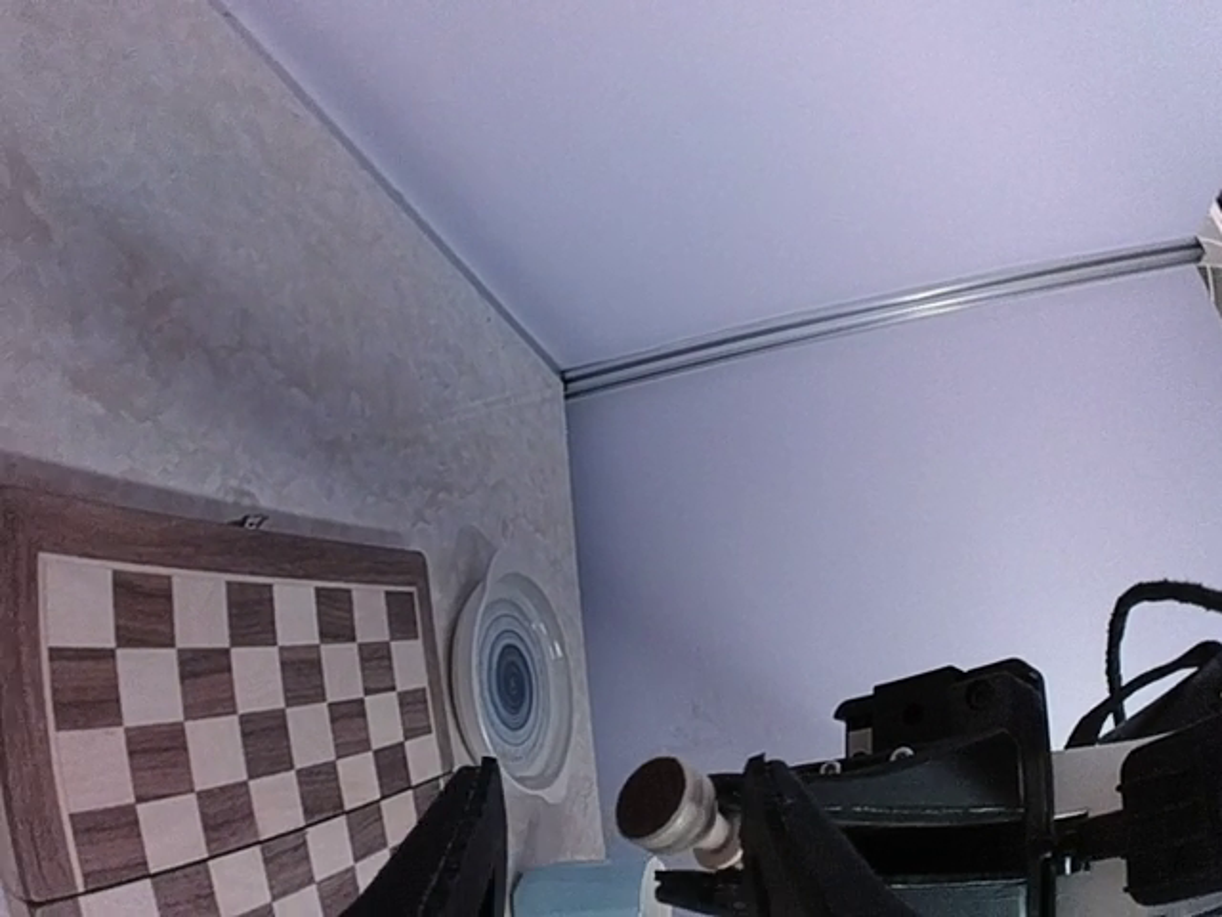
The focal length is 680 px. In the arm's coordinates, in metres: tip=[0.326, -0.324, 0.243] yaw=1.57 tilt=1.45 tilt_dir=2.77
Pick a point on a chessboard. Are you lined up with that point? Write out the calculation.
Chessboard: at (231, 711)
Spot straight below the gripper: left of the image
Offset right in the image ≈ 0.090 m
Offset up in the image ≈ 0.060 m
Image right, in the arm's axes = (cos(yaw), sin(yaw)) = (cos(1.57), sin(1.57)) = (0.001, 1.000)
Image up, in the arm's axes = (-sin(yaw), cos(yaw)) = (-1.000, 0.001)
Move = offset right × image right + offset up × image up = 0.090 × (0.001, 1.000) + 0.060 × (-1.000, 0.001) = (-0.060, 0.090) m
Goal = tip + move = (0.326, -0.324) + (-0.060, 0.090) = (0.266, -0.234) m
Length of the move = √((-0.060)² + 0.090²) = 0.108 m
Lined up (within 0.02 m)? 0.108 ≥ 0.02, so no
